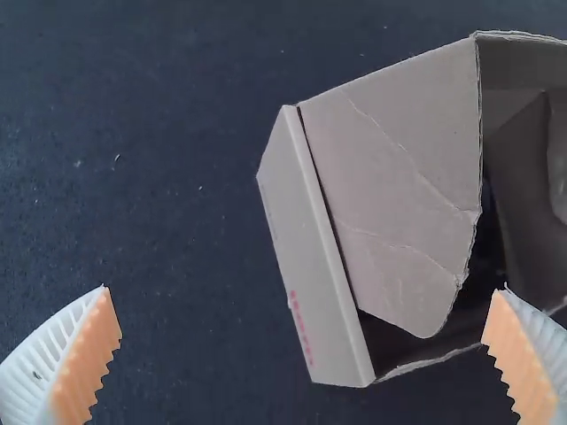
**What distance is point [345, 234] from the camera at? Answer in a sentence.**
From where the picture was taken, point [345, 234] is about 7.6 inches away.

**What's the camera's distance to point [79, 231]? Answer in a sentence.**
The range from the camera to point [79, 231] is 10.2 inches.

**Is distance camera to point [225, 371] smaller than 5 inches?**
no

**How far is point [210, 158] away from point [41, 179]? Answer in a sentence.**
Point [210, 158] and point [41, 179] are 4.4 inches apart.

